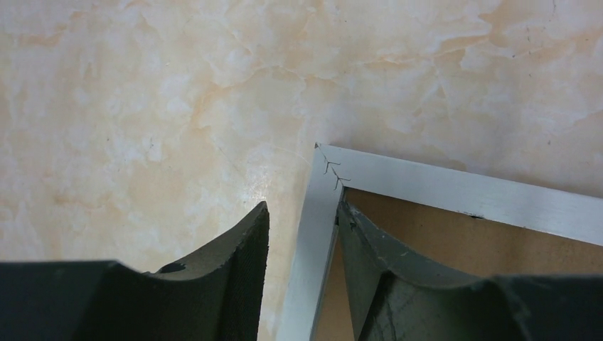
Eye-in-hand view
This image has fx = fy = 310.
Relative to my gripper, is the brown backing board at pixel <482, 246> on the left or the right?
The brown backing board at pixel <482, 246>? right.
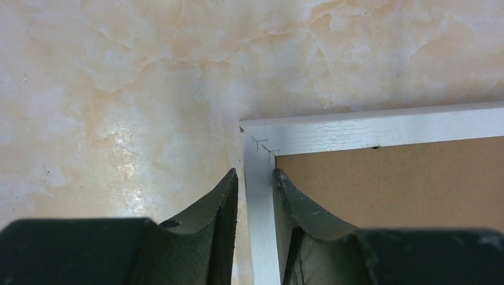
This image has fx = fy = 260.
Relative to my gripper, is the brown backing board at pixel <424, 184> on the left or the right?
The brown backing board at pixel <424, 184>? right.
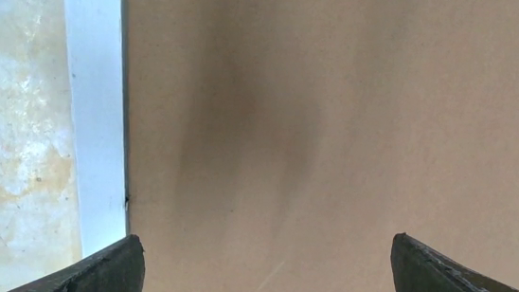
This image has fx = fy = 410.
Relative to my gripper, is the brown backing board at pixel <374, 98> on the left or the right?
The brown backing board at pixel <374, 98>? right.
